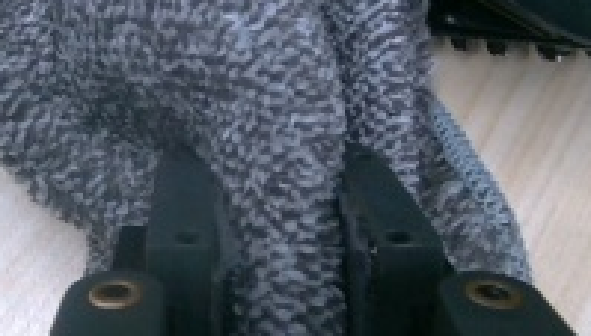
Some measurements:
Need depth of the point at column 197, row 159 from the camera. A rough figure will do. 0.09 meters
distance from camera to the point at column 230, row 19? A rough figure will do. 0.09 meters
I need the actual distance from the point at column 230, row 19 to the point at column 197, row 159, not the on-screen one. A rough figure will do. 0.02 meters
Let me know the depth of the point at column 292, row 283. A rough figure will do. 0.08 meters
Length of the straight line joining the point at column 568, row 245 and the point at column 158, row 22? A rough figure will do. 0.10 meters
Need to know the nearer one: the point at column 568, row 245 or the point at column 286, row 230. the point at column 286, row 230
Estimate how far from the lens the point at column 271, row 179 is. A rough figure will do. 0.09 meters
